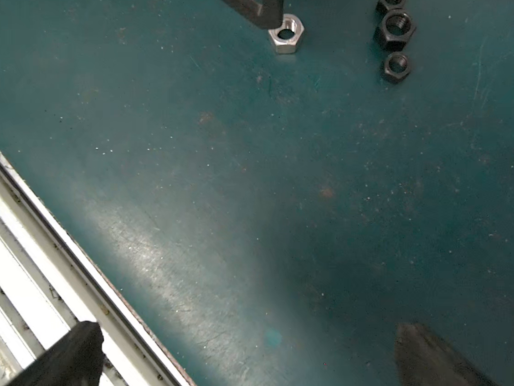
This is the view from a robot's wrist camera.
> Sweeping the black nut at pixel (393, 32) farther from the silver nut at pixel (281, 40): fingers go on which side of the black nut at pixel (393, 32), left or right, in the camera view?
left
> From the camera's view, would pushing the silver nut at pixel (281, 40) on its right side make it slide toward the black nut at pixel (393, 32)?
no
